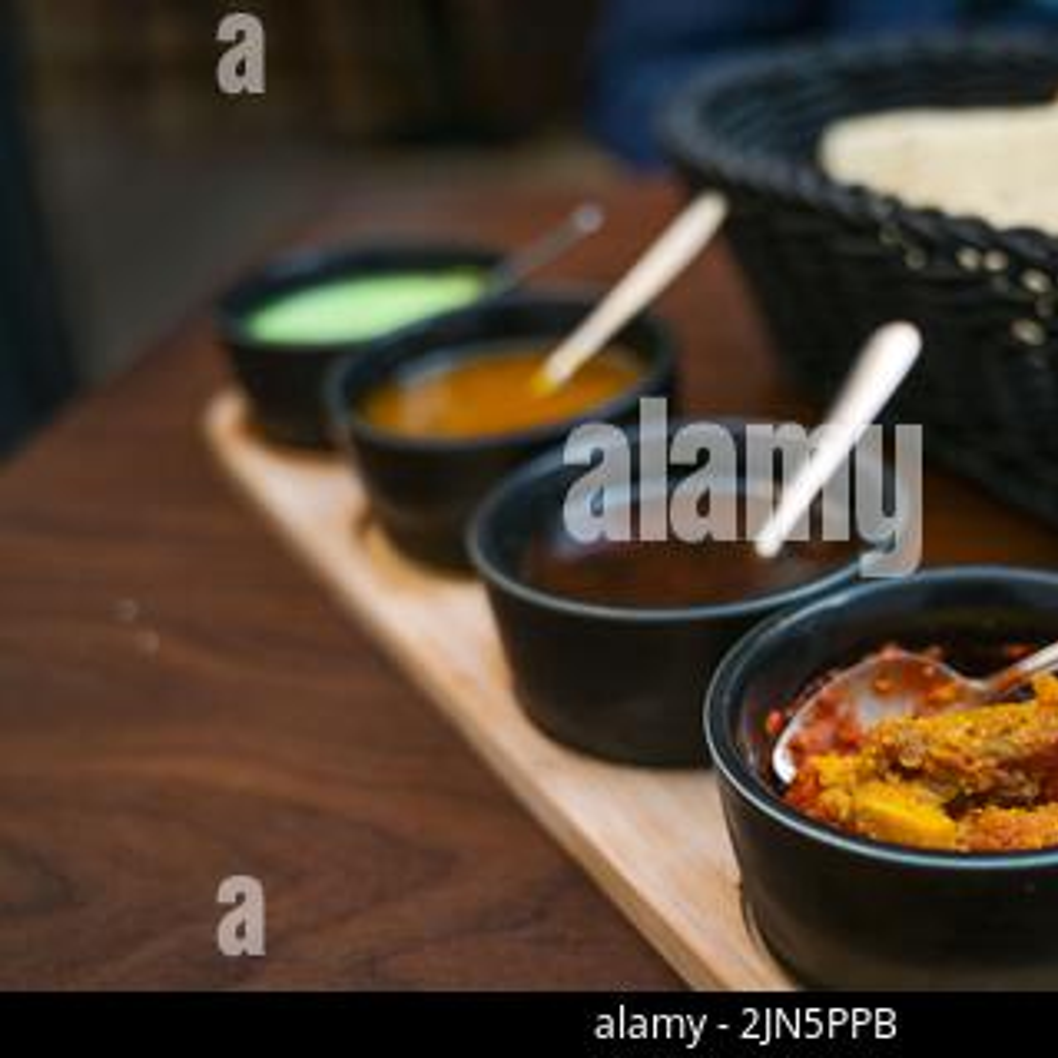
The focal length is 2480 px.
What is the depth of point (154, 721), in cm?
56.0
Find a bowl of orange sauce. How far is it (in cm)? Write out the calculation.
Pixel: (475, 409)
Opposite edges: (359, 469), (655, 320)
Size in the image = √((655 - 359)² + (469 - 320)²) = 331 px
Real size ≈ 8.4 cm
Distance from the camera = focal length · real size / size in the image = 2480 · 8.4 / 331 = 62.9 cm
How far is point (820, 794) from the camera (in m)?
0.442
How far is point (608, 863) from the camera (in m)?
0.491
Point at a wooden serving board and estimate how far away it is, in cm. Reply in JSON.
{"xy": [555, 781], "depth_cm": 51.7}
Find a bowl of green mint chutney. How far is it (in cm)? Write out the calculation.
Pixel: (336, 320)
Opposite edges: (233, 373), (489, 250)
Size in the image = √((489 - 233)² + (373 - 250)²) = 284 px
Real size ≈ 8.3 cm
Distance from the camera = focal length · real size / size in the image = 2480 · 8.3 / 284 = 72.5 cm
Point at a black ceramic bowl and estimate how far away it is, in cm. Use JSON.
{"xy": [980, 893], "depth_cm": 41.2}
